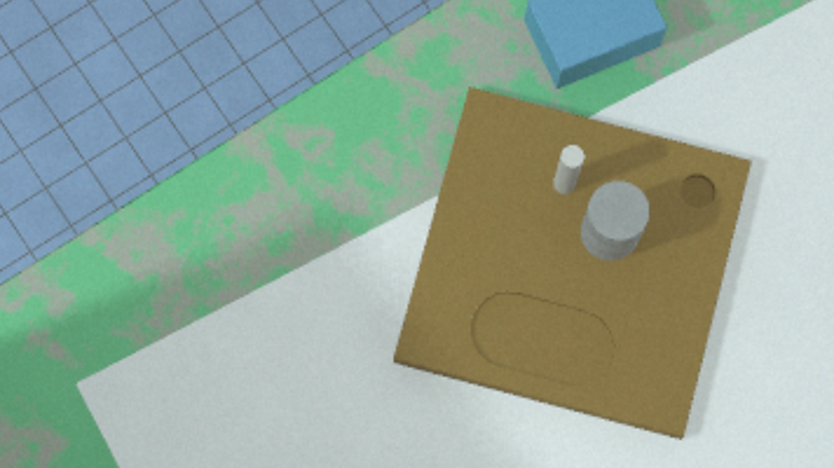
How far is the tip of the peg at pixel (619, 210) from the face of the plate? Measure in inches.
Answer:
1.9
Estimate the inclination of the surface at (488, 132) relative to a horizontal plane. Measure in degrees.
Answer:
0
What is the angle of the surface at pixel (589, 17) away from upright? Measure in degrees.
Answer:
90
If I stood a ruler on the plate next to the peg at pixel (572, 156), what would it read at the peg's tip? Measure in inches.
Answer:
2.1
